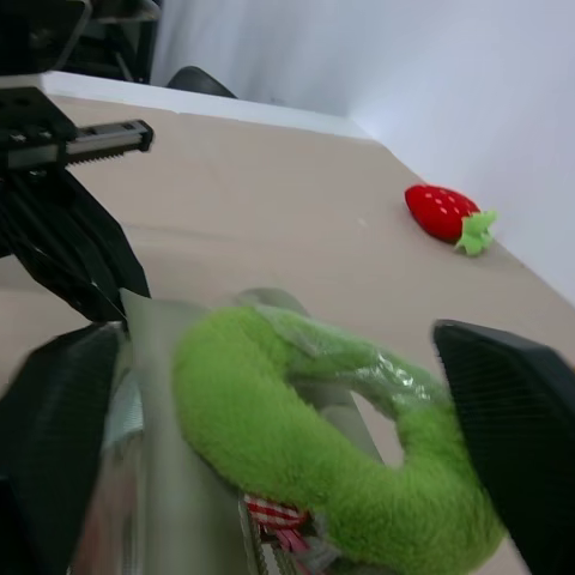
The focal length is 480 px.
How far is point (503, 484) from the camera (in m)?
0.077
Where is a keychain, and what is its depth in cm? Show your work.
Location: (333, 436)
Endpoints: (187, 334), (501, 541)
Apparent span = √((501 - 187)² + (541 - 334)²) = 376 px
True span ≈ 6.8 cm
Depth = focal length × true span / apparent span = 480 × 6.8 / 376 = 8.7 cm
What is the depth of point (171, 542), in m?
0.086
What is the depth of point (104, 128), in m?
0.195
